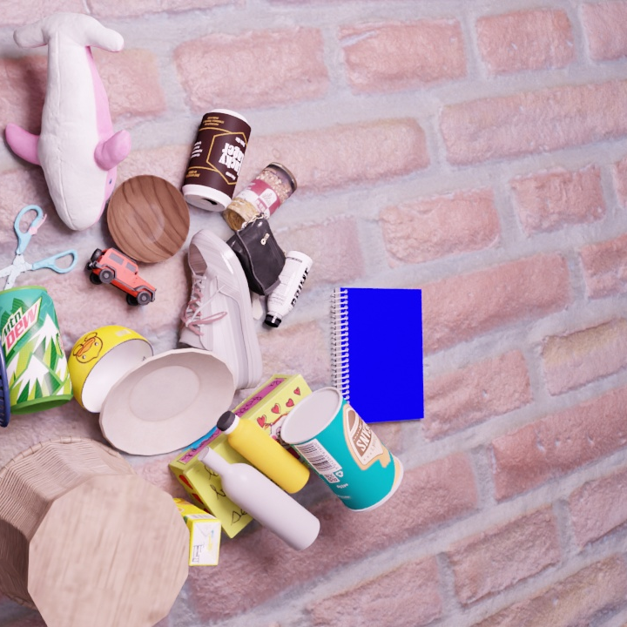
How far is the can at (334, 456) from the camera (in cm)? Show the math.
Edges: (297, 403), (389, 498)
Real span ~ 17.9 cm
Span in pixels = sqrt((389 - 297)**2 + (498 - 403)**2) = 132 px
Focal length ~ 800 px
Depth = focal length * real span / span in pixels = 800 * 17.9 / 132 = 108.5 cm
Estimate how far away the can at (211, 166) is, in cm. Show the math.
Edges: (230, 110), (201, 209)
Real span ~ 14.4 cm
Span in pixels = sqrt((230 - 201)**2 + (209 - 110)**2) = 103 px
Depth = focal length * real span / span in pixels = 800 * 14.4 / 103 = 111.8 cm
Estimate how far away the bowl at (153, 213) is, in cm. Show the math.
Edges: (147, 174), (147, 263)
Real span ~ 12.2 cm
Span in pixels = 263 - 174 = 89 px
Depth = focal length * real span / span in pixels = 800 * 12.2 / 89 = 109.7 cm
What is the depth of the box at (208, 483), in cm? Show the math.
Edges: (188, 494), (311, 389)
Real span ~ 22.8 cm
Span in pixels = sqrt((311 - 188)**2 + (494 - 389)**2) = 162 px
Depth = focal length * real span / span in pixels = 800 * 22.8 / 162 = 112.6 cm
